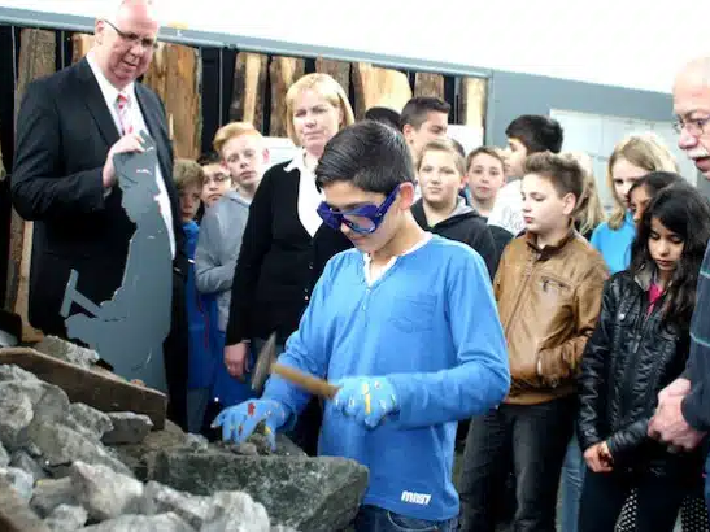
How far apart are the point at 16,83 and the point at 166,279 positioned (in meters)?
2.21

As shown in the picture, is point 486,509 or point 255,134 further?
point 255,134

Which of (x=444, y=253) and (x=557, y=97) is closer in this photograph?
(x=444, y=253)

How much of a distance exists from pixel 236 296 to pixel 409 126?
1.83 meters

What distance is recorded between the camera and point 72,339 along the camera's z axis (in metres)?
3.40

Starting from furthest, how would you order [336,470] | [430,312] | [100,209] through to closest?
[100,209]
[430,312]
[336,470]

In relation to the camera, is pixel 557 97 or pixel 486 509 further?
pixel 557 97

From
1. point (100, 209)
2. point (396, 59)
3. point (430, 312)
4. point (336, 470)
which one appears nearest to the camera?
point (336, 470)

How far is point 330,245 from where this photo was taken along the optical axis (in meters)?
3.48

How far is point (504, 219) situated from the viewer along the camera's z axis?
199 inches

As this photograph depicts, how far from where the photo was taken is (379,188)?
2373mm

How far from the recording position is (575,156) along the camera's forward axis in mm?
4252

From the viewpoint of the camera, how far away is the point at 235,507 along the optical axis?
164 centimetres

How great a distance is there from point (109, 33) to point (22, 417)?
6.29 feet

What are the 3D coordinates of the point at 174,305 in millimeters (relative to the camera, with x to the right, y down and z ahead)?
(-731, 160, 4063)

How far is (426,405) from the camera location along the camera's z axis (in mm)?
2183

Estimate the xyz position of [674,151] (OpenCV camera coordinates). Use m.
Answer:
(2.95, -1.06, 9.25)

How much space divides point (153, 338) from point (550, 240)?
1522mm

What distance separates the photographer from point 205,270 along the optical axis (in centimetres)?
472

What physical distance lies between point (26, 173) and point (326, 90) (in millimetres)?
1127

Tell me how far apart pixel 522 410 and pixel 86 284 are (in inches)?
64.5

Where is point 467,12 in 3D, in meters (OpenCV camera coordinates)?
(0.93, -2.09, 8.25)

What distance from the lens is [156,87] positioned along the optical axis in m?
5.80
